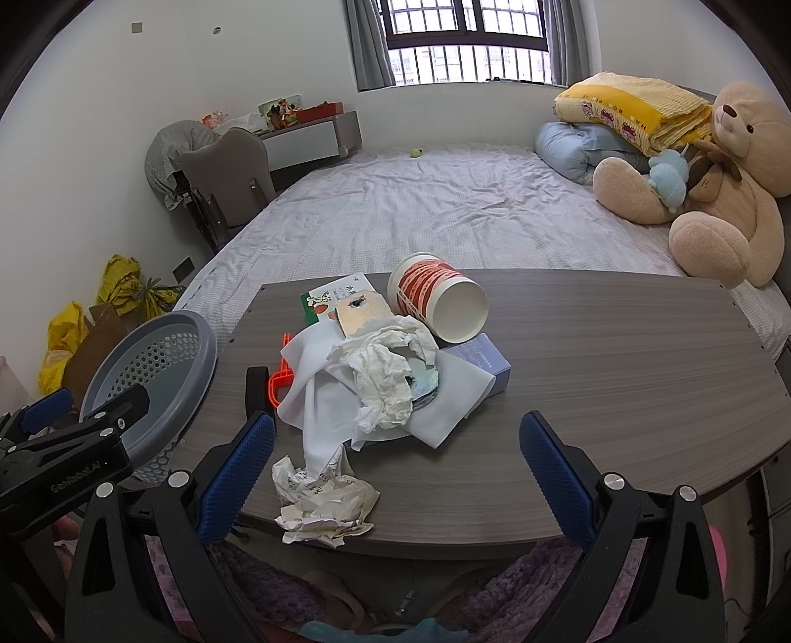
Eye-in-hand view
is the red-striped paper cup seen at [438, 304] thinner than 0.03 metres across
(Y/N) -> N
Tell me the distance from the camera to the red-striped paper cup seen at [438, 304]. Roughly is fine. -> ~0.23 metres
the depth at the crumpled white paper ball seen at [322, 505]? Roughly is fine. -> ~0.16 metres
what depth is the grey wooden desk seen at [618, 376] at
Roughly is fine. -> ~0.23 metres
